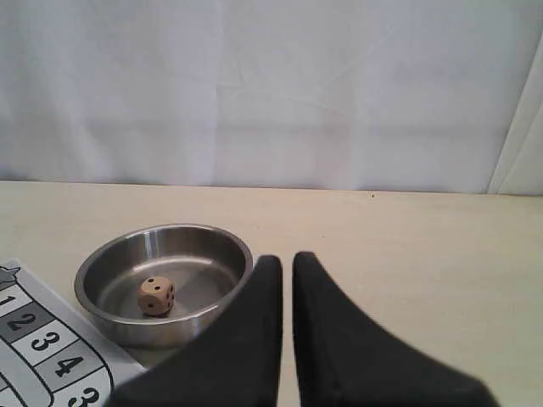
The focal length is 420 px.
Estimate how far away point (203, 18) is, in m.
0.606
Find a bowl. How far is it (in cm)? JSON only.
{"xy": [170, 329], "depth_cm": 36.5}
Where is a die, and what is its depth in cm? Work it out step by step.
Location: (157, 297)
Edge pixels: (139, 296), (174, 296)
Size in pixels = 174 − 139 = 35 px
True size ≈ 3.5 cm
Depth = focal length × true size ÷ size in pixels = 420 × 3.5 ÷ 35 = 42.0 cm
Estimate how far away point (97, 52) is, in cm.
63.5
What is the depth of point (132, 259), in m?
0.496
